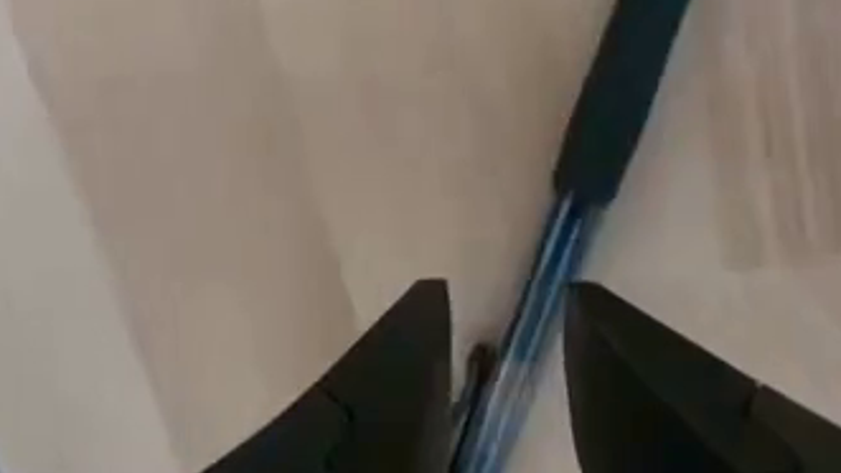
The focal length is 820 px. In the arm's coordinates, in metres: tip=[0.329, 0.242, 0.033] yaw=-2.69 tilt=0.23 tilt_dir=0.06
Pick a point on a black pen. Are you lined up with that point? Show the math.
Black pen: at (608, 115)
Where the gripper would land: (531, 216)
Gap right in the picture: about 0.013 m
Gap up in the picture: about 0.019 m
Picture right, in the arm's axes = (cos(yaw), sin(yaw)) = (cos(-2.69), sin(-2.69)) = (-0.900, -0.436)
Picture up, in the arm's axes = (-sin(yaw), cos(yaw)) = (0.436, -0.900)
Move = gap right * picture right + gap up * picture up = 0.013 * (-0.900, -0.436) + 0.019 * (0.436, -0.900) = (-0.003, -0.023) m
Target = tip + move = (0.329, 0.242) + (-0.003, -0.023) = (0.326, 0.219) m
Distance to move = sqrt((-0.003)^2 + (-0.023)^2) = 0.023 m
Lined up (within 0.02 m)? 0.023 >= 0.02, so no
